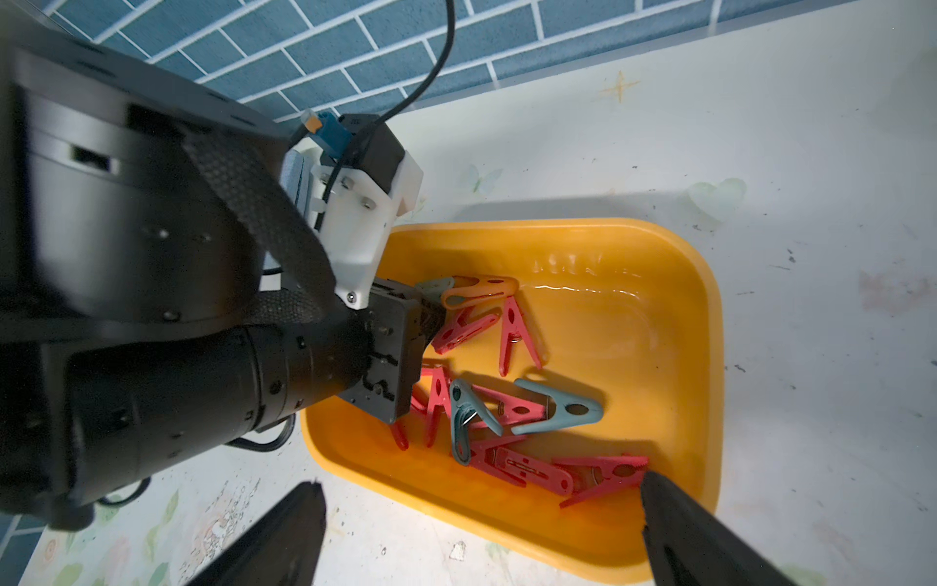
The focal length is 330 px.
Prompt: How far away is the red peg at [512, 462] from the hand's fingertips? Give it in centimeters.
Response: Around 14cm to the red peg at [512, 462].

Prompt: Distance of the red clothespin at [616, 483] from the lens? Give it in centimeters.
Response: Its depth is about 19cm.

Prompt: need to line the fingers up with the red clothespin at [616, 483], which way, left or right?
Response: Confirmed: right.

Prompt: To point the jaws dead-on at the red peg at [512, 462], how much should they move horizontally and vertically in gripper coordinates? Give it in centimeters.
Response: Go 3cm to the right and 10cm down.

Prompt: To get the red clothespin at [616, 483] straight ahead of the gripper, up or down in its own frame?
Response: Move the gripper down.

